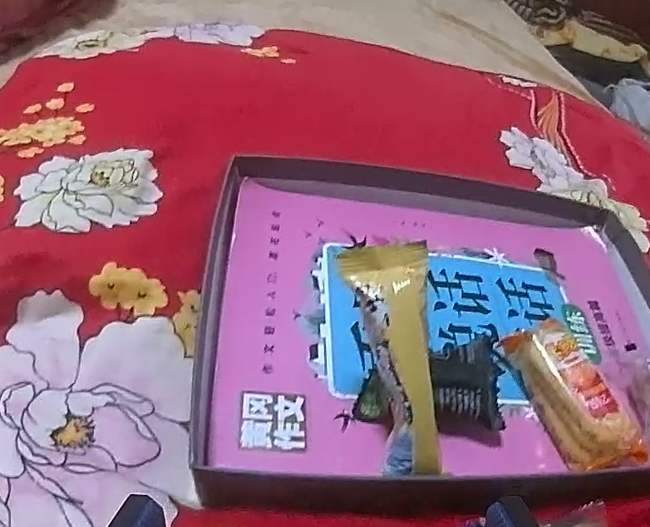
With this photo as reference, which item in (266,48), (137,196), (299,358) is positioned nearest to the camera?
(299,358)

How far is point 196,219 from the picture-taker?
0.334 metres

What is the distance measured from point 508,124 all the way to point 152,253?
42.4 cm

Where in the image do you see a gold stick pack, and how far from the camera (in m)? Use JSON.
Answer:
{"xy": [409, 328], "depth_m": 0.209}

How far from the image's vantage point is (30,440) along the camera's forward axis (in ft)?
0.645

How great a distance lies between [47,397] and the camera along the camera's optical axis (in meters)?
0.228

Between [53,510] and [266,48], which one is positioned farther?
[266,48]

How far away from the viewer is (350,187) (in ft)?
1.214

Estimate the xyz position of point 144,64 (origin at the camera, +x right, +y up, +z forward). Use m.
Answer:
(-0.185, 0.216, 0.503)

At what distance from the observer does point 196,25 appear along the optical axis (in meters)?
0.601

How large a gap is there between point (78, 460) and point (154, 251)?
0.134 m

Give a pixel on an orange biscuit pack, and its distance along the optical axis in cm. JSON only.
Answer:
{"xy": [579, 396], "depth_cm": 24.3}

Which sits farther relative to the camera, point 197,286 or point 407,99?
point 407,99

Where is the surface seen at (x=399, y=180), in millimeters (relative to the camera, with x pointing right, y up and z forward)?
(52, 61, 371)

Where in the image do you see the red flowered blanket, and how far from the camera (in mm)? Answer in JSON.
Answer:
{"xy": [137, 125], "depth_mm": 412}

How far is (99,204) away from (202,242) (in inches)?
2.80

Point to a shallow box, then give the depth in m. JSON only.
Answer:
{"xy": [609, 297], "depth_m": 0.343}

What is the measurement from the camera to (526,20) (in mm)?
1440

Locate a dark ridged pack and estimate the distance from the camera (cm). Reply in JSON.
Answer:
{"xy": [463, 385], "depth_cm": 23.9}

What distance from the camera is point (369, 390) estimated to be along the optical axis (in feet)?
0.824

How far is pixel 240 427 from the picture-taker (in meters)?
0.230
